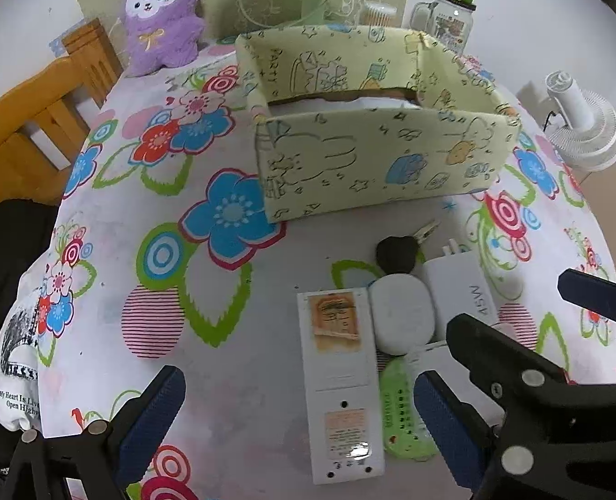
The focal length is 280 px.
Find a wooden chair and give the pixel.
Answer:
(21, 125)

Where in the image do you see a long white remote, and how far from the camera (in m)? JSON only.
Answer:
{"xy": [340, 381], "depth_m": 0.149}

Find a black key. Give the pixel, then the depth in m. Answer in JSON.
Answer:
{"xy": [397, 253], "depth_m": 0.204}

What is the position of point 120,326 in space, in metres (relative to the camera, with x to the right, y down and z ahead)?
(-0.147, 0.055, 0.178)

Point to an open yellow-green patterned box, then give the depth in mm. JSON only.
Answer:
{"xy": [377, 162], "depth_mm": 170}

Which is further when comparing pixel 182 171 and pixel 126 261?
pixel 182 171

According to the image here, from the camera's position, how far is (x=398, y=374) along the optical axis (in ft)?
0.53

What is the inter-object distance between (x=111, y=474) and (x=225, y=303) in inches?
5.88

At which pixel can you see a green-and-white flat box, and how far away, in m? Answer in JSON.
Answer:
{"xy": [404, 418], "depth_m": 0.149}

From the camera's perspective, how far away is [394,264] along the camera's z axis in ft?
0.66

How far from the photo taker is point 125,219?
8.66 inches

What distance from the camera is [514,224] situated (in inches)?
9.02

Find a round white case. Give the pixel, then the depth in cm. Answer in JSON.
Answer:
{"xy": [402, 319], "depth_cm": 16.7}

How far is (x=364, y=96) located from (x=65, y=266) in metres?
0.36

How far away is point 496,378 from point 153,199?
273 millimetres

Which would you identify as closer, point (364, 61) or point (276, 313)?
point (276, 313)

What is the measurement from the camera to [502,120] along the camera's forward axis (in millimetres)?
147

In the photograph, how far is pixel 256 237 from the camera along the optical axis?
211 millimetres

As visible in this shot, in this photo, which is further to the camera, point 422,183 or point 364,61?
point 364,61

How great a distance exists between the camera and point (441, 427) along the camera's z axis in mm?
74

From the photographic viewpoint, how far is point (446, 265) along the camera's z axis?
7.01 inches

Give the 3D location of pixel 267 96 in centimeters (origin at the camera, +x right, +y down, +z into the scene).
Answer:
(-3.9, -15.9, 25.4)

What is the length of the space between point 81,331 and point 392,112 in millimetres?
278
